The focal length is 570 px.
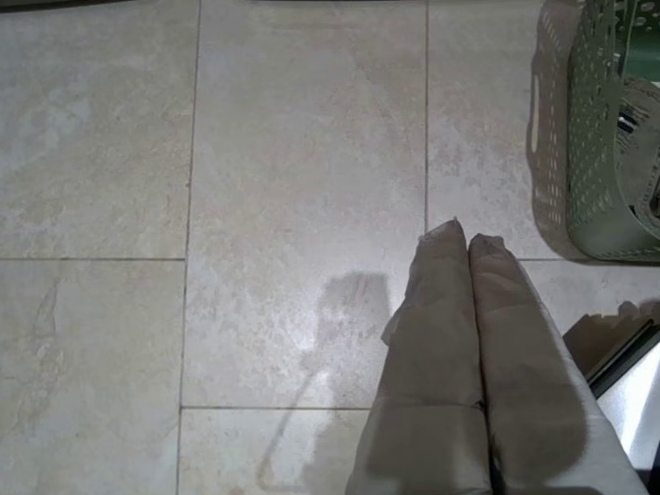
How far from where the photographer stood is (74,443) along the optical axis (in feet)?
2.83

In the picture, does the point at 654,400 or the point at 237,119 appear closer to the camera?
the point at 654,400

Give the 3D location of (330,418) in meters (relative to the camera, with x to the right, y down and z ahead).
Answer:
(0.001, 0.241, 0.792)

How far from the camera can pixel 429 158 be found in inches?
32.26

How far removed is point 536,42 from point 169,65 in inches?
21.74

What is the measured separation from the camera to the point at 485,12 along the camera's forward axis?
33.02 inches

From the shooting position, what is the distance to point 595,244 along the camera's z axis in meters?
0.65

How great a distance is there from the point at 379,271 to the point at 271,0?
1.464ft

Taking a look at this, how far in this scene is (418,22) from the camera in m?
0.85

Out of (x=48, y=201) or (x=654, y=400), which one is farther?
(x=48, y=201)

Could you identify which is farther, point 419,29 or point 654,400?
point 419,29

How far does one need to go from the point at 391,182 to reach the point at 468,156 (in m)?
0.12

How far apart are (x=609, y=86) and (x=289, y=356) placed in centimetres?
54.3

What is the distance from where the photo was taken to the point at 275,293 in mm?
834

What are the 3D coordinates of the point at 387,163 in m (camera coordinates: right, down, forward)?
(0.085, -0.122, 0.830)

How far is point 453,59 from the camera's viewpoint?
83.6 cm

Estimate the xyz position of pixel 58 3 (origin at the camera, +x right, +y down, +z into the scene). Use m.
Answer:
(-0.403, -0.365, 0.932)

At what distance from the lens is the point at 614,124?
47.8 centimetres

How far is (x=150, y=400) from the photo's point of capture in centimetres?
85.0

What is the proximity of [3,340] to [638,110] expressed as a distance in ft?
3.15

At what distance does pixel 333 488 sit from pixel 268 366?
194 millimetres
